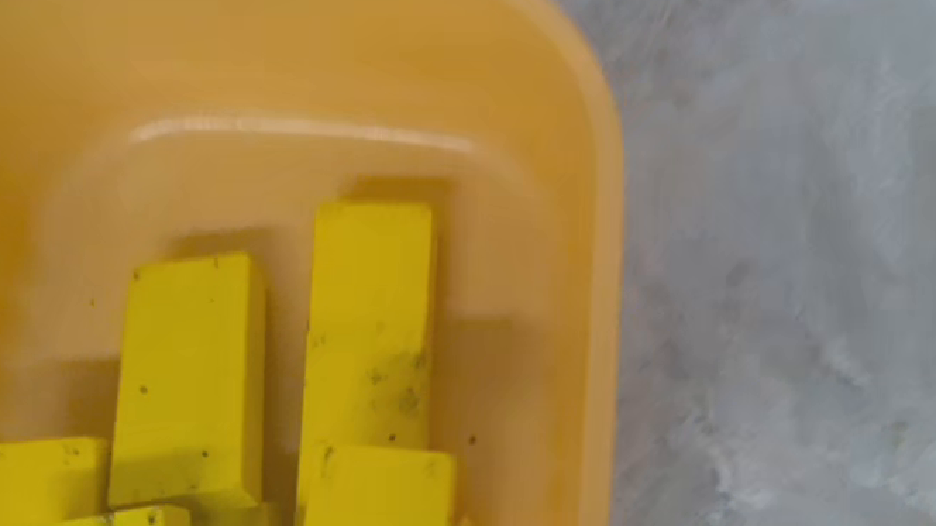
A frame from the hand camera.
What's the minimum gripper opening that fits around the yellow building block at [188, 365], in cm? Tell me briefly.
The real width of the yellow building block at [188, 365] is roughly 3.5 centimetres.
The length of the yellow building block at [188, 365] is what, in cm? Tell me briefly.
Measured along its longest side, the yellow building block at [188, 365] is about 5.7 centimetres.
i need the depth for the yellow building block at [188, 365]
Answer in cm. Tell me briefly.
The camera is separated from the yellow building block at [188, 365] by 22.7 centimetres.
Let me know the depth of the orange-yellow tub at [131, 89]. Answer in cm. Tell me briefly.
The z-distance from the camera to the orange-yellow tub at [131, 89] is 25.0 centimetres.
